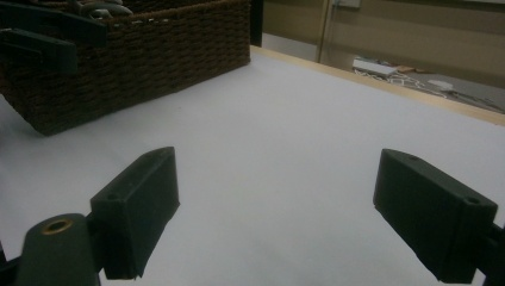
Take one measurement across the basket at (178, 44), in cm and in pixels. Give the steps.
True size ~ 11.6 cm
Edges: (114, 17), (143, 101)
Apparent size = sqrt((143 - 114)**2 + (101 - 17)**2) = 89 px
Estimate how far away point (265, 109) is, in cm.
38.6
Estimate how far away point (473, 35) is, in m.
1.232
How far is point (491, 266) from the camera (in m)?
0.066
